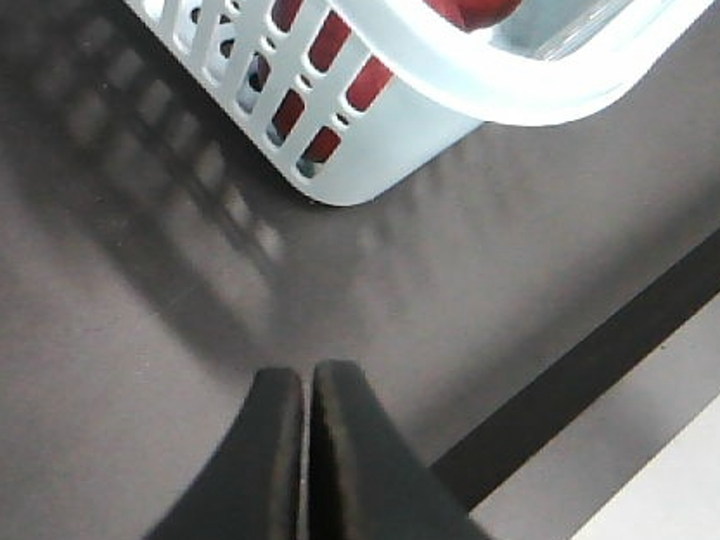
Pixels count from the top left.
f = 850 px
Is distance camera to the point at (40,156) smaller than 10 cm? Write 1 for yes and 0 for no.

0

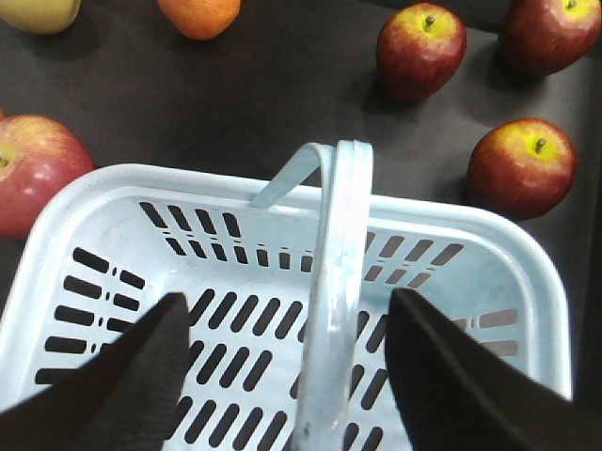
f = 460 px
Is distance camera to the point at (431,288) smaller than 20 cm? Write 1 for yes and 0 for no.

0

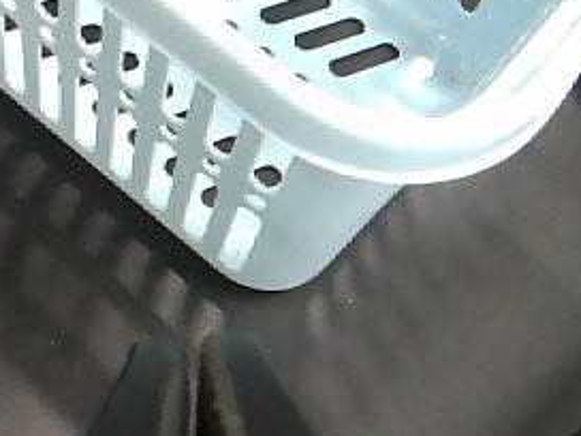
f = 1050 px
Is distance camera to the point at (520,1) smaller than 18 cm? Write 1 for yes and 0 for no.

0

